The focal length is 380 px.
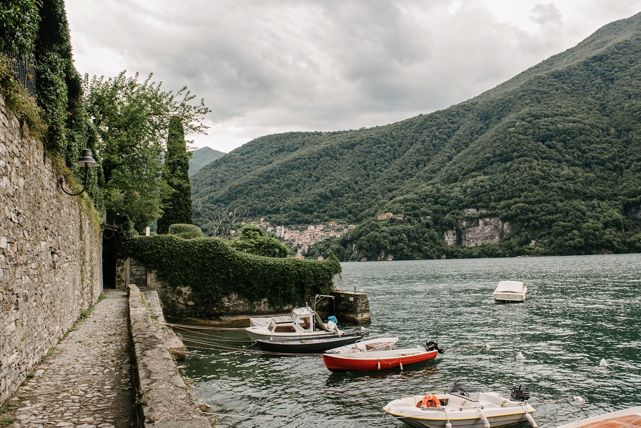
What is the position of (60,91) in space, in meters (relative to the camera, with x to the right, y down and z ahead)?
(-5.61, -2.64, 8.29)

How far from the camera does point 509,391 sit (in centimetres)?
1241

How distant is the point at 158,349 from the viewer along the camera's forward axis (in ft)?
23.0

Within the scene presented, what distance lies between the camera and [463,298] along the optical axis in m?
37.8

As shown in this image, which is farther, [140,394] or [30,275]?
[30,275]

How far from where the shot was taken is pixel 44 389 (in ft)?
17.6

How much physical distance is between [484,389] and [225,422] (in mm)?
8204

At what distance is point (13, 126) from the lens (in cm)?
521

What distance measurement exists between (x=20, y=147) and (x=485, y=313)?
30305 millimetres

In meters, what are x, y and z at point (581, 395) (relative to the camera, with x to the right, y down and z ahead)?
(8.17, 5.68, 12.02)

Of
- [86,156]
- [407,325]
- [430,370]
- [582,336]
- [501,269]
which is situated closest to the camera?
[86,156]

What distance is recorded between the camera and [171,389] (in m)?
5.02

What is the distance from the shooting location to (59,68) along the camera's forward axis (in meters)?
8.27

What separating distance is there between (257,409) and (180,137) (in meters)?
18.9

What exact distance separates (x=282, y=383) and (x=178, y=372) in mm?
8441

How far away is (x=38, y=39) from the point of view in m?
8.04

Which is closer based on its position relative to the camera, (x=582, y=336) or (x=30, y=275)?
(x=30, y=275)

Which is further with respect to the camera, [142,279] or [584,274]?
[584,274]

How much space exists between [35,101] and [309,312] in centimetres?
1570

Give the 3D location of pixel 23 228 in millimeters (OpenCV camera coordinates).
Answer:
(-4215, 209, 5457)

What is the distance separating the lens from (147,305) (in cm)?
1448

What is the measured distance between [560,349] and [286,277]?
597 inches

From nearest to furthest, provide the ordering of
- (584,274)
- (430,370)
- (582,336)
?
(430,370) < (582,336) < (584,274)
